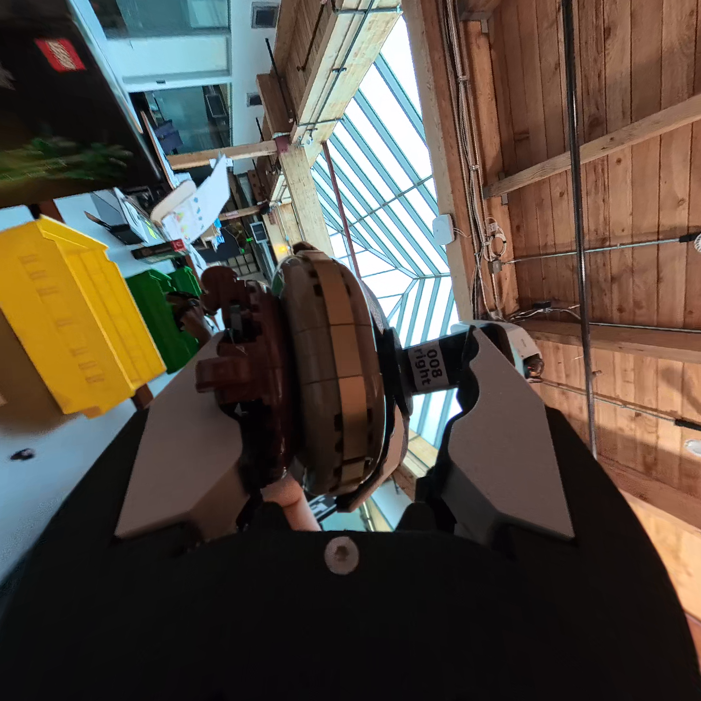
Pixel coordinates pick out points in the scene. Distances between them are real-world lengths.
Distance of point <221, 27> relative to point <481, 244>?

The estimated distance from point <221, 27> to point <481, 244> is 565 cm.

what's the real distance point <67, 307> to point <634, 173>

From point <67, 307> to point <634, 173> it is 278 cm.

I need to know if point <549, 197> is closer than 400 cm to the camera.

yes

